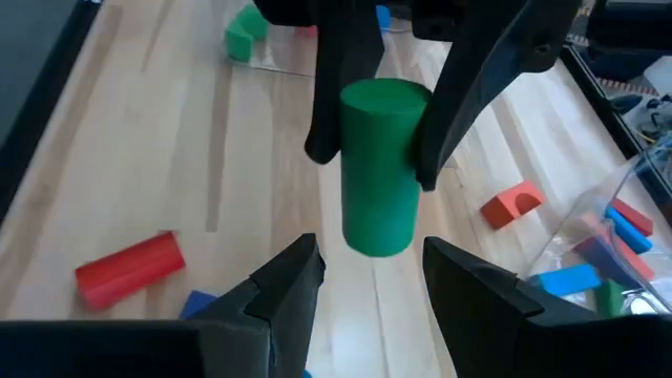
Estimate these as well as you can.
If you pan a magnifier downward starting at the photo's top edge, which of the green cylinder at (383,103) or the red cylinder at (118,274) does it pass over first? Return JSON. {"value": "the green cylinder"}
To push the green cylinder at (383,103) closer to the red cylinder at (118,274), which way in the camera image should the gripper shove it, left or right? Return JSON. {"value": "left"}
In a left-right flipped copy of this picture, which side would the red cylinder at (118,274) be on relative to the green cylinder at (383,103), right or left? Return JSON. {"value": "right"}
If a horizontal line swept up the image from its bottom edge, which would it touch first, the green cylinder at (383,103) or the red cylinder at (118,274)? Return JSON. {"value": "the red cylinder"}
